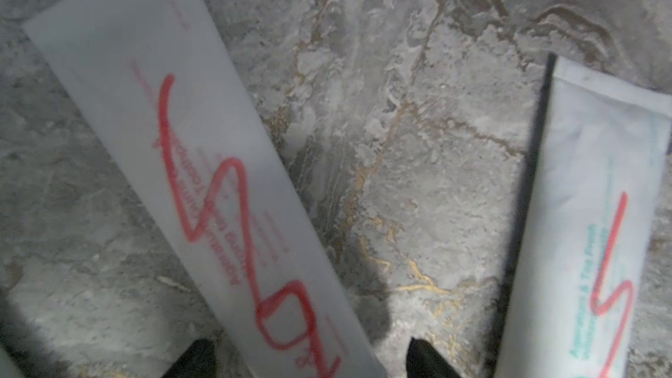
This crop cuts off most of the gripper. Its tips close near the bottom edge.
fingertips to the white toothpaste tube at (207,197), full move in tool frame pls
left by 3 cm, up by 5 cm, forward by 1 cm

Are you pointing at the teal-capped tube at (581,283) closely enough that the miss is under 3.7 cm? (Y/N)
N

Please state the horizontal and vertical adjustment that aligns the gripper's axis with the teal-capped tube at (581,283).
right by 9 cm, up by 2 cm

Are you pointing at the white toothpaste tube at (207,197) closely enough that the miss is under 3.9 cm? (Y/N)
N

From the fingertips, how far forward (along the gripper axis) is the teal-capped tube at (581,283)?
1 cm

